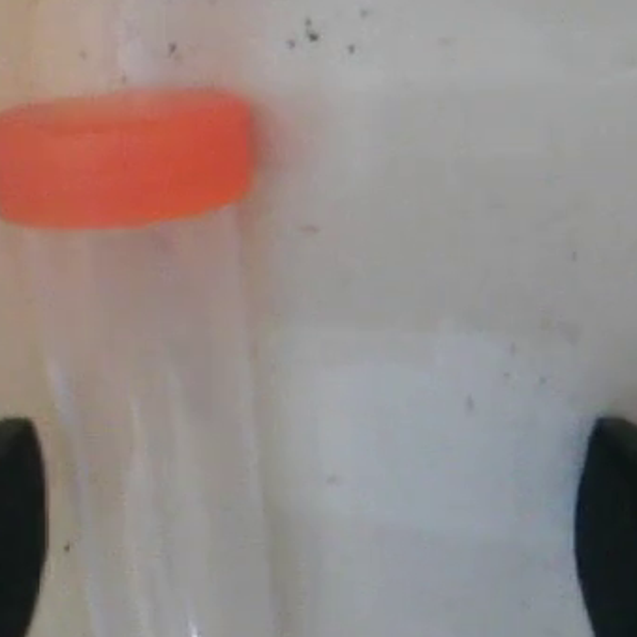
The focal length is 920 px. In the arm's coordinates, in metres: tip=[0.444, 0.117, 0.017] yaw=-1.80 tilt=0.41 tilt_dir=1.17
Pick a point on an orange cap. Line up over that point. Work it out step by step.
Orange cap: pixel (119, 158)
Where the gripper would land: (342, 451)
Offset right in the image ≈ -0.019 m
Offset up in the image ≈ 0.044 m
Image right, in the arm's axes = (cos(yaw), sin(yaw)) = (cos(-1.80), sin(-1.80)) = (-0.227, -0.974)
Image up, in the arm's axes = (-sin(yaw), cos(yaw)) = (0.974, -0.227)
Move = offset right × image right + offset up × image up = -0.019 × (-0.227, -0.974) + 0.044 × (0.974, -0.227) = (0.047, 0.009) m
New position = tip + move = (0.444, 0.117) + (0.047, 0.009) = (0.491, 0.126) m
Distance to move = √(0.047² + 0.009²) = 0.048 m
Lined up to begin with (within 0.02 m)? 0.048 ≥ 0.02, so no
